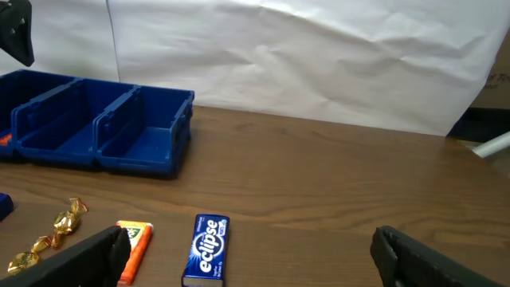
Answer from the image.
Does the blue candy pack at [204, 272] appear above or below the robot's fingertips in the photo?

Below.

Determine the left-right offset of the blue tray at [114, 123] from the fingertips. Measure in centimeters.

Left: 19.9 centimeters.

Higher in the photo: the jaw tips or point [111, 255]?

The jaw tips.

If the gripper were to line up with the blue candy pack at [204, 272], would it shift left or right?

Left.

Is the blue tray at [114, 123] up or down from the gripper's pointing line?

Down.

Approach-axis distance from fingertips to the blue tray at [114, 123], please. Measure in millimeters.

257 millimeters.

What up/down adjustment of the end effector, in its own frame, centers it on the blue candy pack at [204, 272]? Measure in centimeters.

Down: 13.6 centimeters.

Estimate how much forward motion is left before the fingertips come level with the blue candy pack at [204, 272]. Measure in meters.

0.077 meters.

